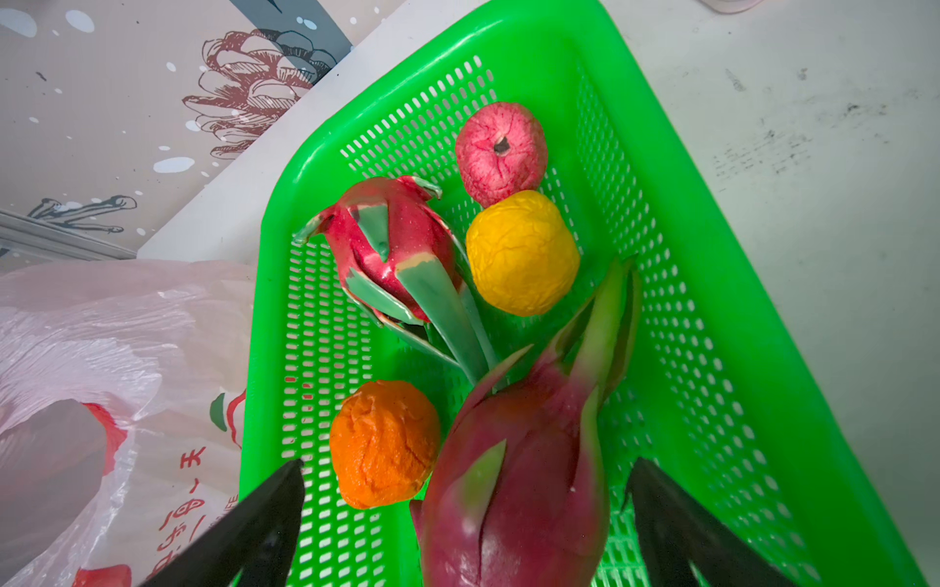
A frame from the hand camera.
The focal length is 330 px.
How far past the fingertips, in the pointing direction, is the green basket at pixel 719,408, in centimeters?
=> 3.1 cm more.
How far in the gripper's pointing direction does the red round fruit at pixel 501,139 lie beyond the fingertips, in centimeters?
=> Around 16.9 cm to go.
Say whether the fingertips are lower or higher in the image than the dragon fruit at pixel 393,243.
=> In the image, the fingertips appear lower than the dragon fruit at pixel 393,243.
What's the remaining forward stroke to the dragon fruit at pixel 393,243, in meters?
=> 0.142 m in the pointing direction.
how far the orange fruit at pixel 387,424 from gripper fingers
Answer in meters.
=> Around 0.111 m, I'd say.
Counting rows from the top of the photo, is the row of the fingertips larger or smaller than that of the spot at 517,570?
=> The row number is smaller for the fingertips.
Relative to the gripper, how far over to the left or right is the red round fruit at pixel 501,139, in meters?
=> I'd say 0.024 m to the right.
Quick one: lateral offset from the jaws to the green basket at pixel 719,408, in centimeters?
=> About 9.8 cm to the right, I think.
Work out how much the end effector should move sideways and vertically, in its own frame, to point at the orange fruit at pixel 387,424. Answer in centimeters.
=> Move the gripper 4.6 cm to the left and 6.5 cm down.
